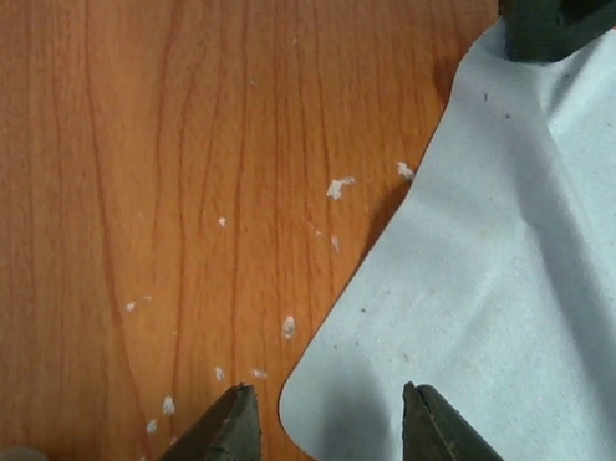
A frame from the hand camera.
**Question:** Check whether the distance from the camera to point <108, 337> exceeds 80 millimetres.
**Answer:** yes

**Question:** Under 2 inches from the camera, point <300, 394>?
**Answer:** no

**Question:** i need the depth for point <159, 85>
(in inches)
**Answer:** Maybe 5.0 inches.

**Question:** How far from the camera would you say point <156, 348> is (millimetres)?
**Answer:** It's about 111 millimetres away.

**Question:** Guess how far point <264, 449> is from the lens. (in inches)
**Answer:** I'd say 4.1 inches.

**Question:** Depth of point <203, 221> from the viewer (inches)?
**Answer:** It's about 4.6 inches away.

